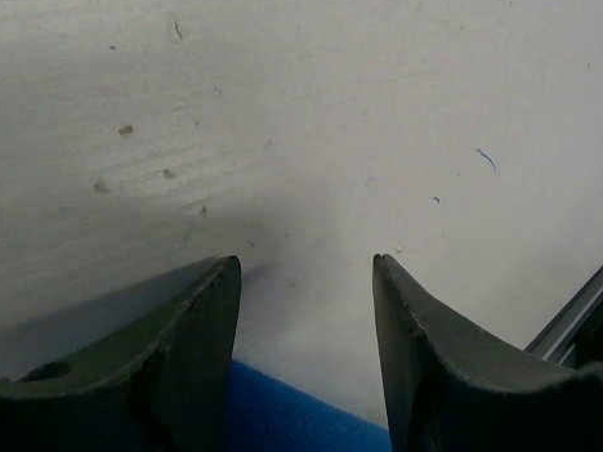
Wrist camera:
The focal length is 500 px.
the blue towel at x=284, y=437 depth estimate	137 mm
